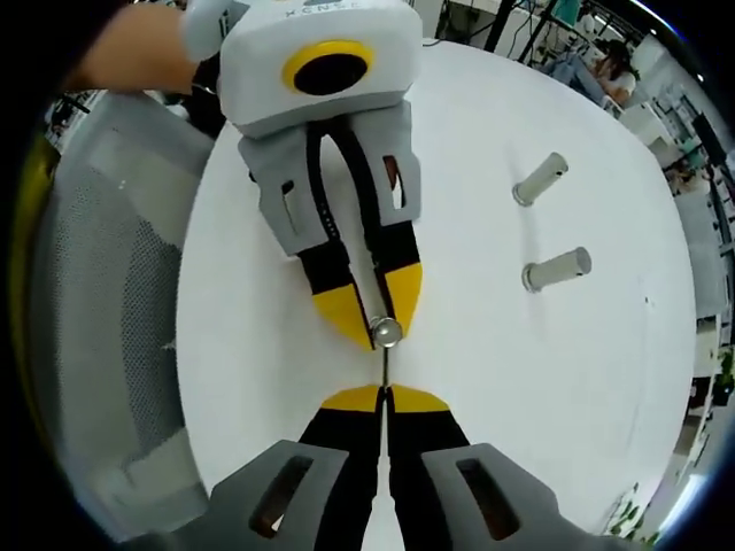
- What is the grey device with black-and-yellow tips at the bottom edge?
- a robotic gripper
- How far away does the held pin at pixel 386,332 sit from the point where this was shot? In mm, please. Tell me briefly.
- About 109 millimeters from the camera.
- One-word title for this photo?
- Handover
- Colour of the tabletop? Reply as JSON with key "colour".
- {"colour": "white"}
